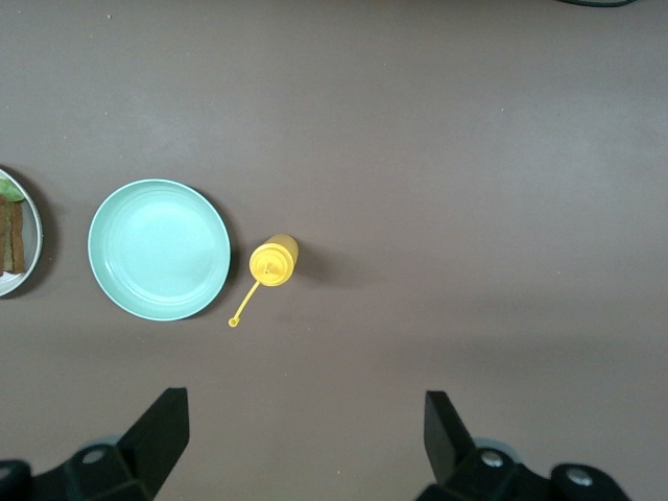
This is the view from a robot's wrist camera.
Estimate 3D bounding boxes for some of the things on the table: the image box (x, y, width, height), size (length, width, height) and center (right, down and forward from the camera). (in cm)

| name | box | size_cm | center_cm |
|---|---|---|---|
| yellow squeeze bottle | [229, 234, 70, 94] | [10.0, 4.4, 15.3] | [-7.4, 2.9, 50.7] |
| turquoise plate | [88, 180, 143, 140] | [19.3, 19.3, 2.2] | [-24.4, 0.0, 57.3] |

